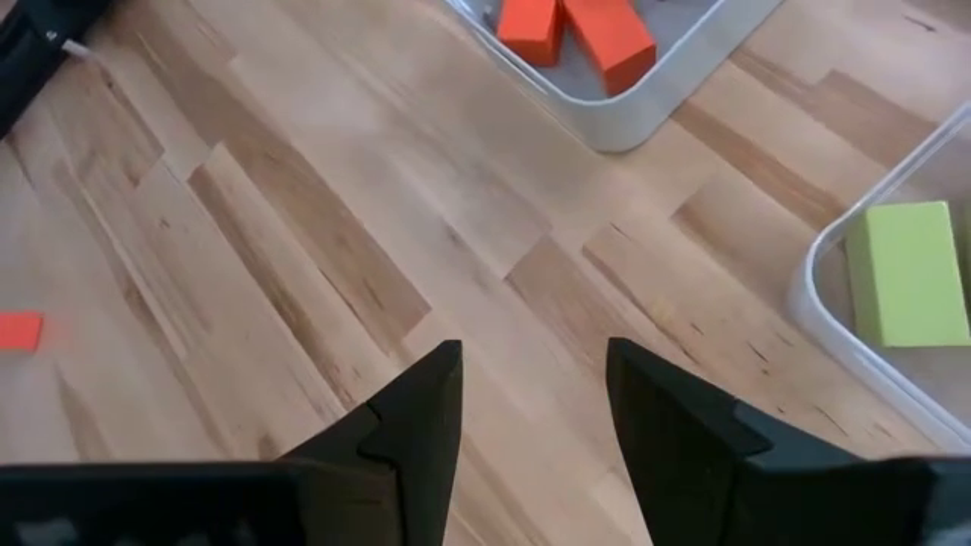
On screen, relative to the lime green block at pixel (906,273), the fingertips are lower.
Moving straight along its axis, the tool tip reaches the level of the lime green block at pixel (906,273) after 9.7 cm.
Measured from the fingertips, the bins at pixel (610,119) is 16.2 cm away.
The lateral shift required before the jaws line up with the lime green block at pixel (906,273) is 16.3 cm to the right.
